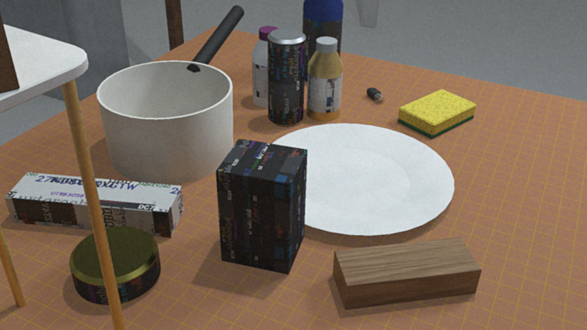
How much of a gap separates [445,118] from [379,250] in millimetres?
322

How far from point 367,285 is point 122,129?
34.8 cm

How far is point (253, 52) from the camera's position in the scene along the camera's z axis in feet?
2.87

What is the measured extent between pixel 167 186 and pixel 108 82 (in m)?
0.19

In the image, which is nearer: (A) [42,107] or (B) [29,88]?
(B) [29,88]

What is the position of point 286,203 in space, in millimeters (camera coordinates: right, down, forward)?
(-7, 37, 551)

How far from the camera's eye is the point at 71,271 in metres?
0.56

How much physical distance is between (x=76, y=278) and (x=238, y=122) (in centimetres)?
38.1

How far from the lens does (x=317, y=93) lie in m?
0.85

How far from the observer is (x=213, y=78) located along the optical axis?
805 millimetres

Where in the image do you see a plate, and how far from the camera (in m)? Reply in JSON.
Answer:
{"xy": [369, 179], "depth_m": 0.741}

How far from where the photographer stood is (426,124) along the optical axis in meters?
0.83

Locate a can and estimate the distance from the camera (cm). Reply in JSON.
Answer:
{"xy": [285, 76], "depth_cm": 81.0}

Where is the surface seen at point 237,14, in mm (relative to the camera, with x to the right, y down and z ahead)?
(-88, -237, 914)

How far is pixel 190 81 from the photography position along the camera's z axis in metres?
0.83

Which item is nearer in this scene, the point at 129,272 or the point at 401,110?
the point at 129,272

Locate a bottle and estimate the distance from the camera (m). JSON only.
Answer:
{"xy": [324, 81], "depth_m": 0.837}

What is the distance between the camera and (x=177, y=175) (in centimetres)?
72.5

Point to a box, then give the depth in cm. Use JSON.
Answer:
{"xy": [262, 204], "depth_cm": 55.9}

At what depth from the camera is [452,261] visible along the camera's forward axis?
0.57 meters

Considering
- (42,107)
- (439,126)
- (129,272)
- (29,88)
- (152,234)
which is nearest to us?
(29,88)
